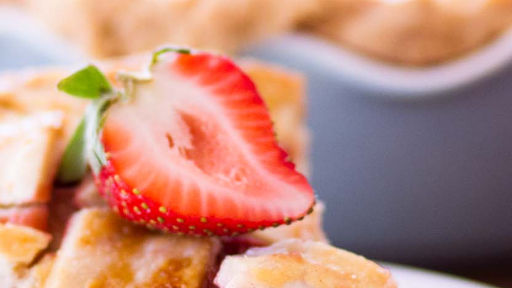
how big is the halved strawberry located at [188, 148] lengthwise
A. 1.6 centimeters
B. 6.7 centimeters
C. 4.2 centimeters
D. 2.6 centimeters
C
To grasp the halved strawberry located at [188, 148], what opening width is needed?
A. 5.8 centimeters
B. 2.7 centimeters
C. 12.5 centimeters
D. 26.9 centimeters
B
